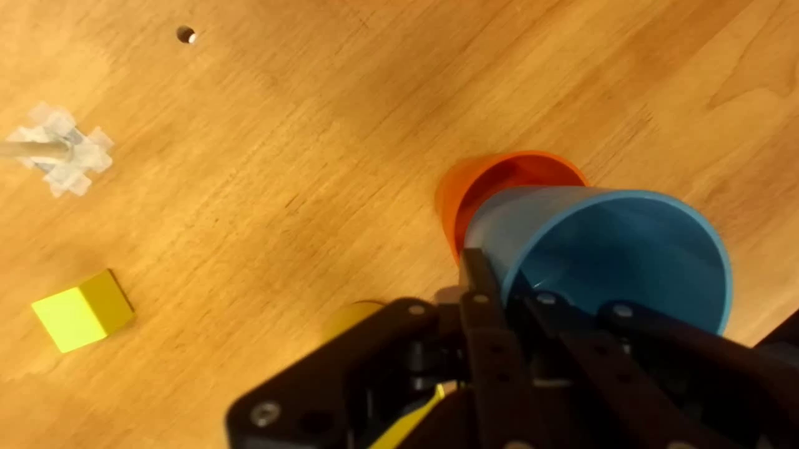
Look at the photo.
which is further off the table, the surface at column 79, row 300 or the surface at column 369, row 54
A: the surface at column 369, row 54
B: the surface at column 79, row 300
B
